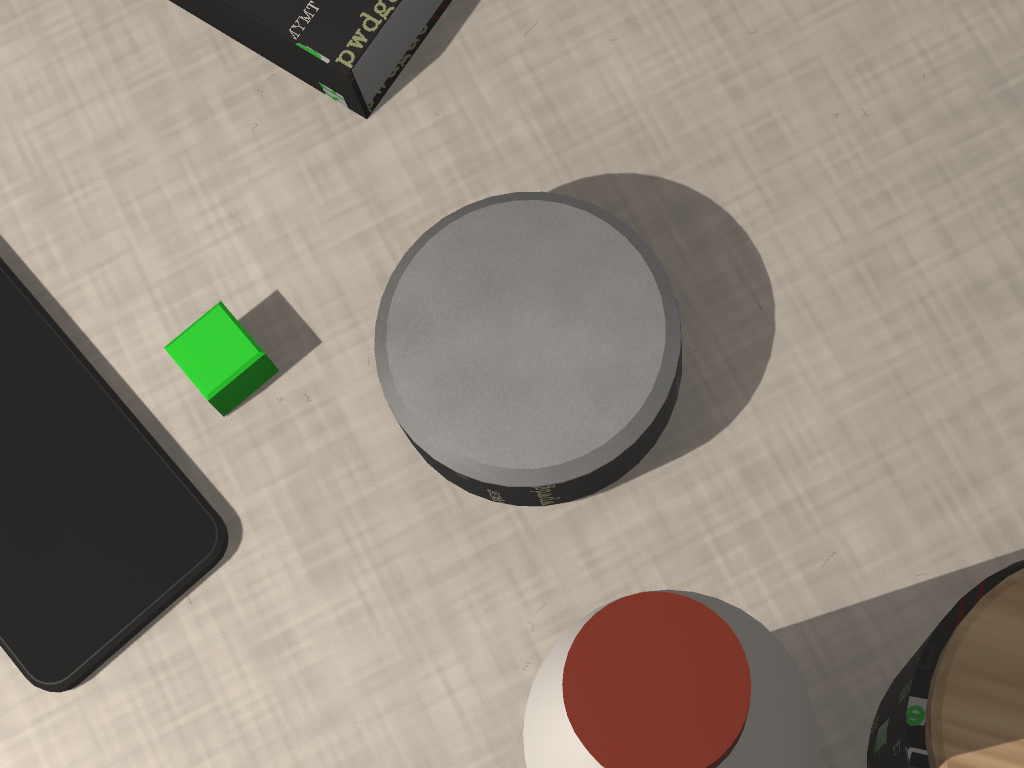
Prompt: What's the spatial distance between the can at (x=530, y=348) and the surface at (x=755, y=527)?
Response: Best guess: 83 millimeters.

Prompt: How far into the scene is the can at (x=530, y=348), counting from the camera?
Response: About 529 millimeters from the camera.

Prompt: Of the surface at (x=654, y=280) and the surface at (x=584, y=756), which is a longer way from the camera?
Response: The surface at (x=654, y=280) is further.

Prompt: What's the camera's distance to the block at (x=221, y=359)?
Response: Its depth is about 552 millimeters.

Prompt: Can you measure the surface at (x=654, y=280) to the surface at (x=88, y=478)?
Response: About 173 millimeters, straight-line.

